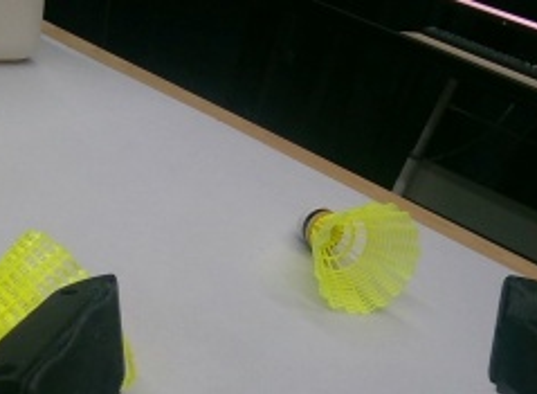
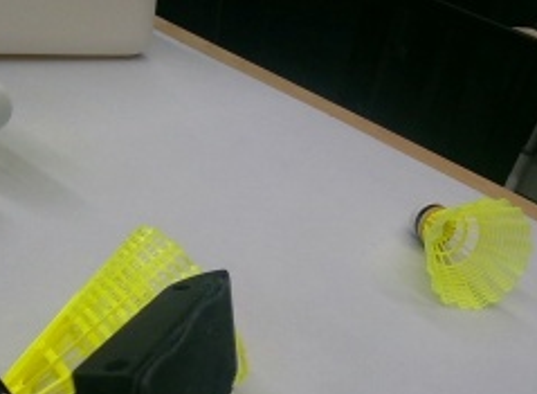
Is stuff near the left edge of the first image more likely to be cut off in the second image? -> no
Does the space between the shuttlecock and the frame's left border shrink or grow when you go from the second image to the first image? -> shrink
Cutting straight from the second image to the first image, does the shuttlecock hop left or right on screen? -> left
